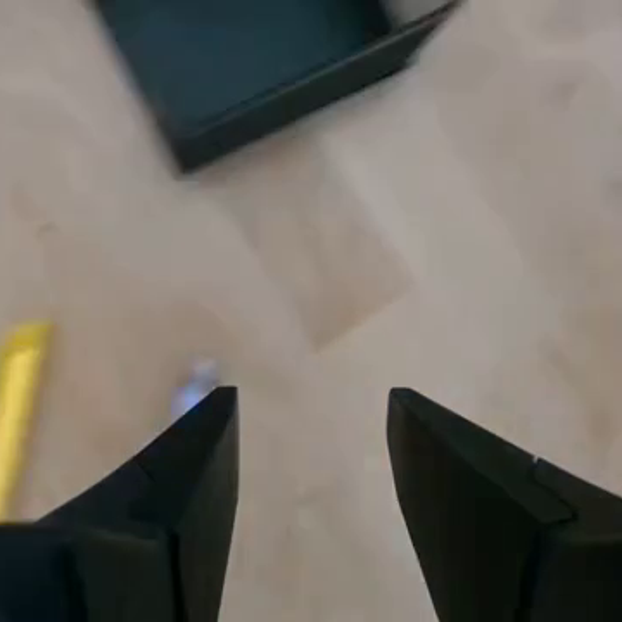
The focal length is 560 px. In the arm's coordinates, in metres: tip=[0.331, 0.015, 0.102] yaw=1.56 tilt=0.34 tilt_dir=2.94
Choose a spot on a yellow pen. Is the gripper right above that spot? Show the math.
Yellow pen: at (18, 363)
Where the gripper would land: (264, 352)
Offset right in the image ~ -0.093 m
Offset up in the image ~ -0.003 m
Image right, in the arm's axes = (cos(yaw), sin(yaw)) = (cos(1.56), sin(1.56)) = (0.011, 1.000)
Image up, in the arm's axes = (-sin(yaw), cos(yaw)) = (-1.000, 0.011)
Move = offset right * image right + offset up * image up = -0.093 * (0.011, 1.000) + (-0.003) * (-1.000, 0.011) = (0.002, -0.093) m
Target = tip + move = (0.331, 0.015) + (0.002, -0.093) = (0.333, -0.078) m
Length of the move = sqrt(0.002**2 + (-0.093)**2) = 0.093 m
Lined up (within 0.02 m)? 0.093 >= 0.02, so no
